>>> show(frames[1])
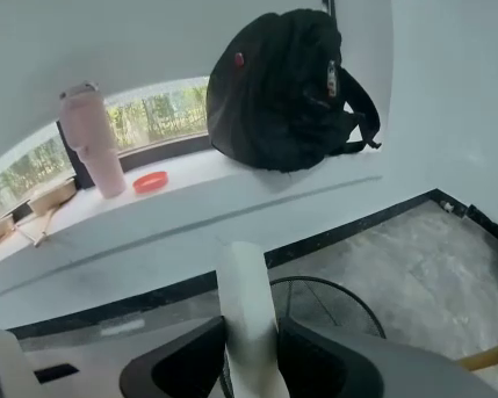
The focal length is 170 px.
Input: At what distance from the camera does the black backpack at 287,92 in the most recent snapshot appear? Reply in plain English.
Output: Looks like 27.9cm.
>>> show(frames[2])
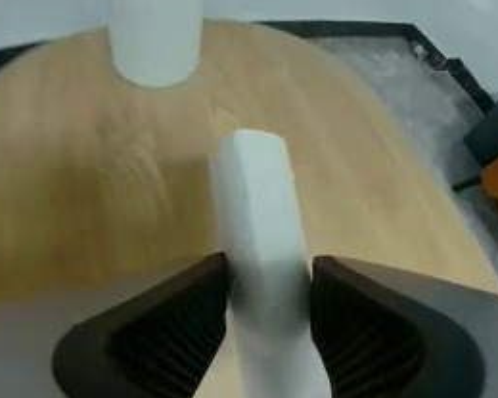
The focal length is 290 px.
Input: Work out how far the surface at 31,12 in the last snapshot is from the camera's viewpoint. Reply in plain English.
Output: 57.0cm or so.
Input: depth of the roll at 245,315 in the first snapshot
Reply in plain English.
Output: Looks like 8.7cm.
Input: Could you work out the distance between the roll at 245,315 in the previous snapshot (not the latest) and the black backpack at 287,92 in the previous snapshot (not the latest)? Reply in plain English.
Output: 32.1cm
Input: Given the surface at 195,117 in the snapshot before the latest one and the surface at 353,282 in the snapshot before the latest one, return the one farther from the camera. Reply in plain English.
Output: The surface at 195,117 in the snapshot before the latest one is more distant.
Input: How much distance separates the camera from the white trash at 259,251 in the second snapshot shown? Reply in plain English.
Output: I'd say 10.9cm.
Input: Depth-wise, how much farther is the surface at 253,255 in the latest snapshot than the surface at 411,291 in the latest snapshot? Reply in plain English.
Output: About 3.7cm.
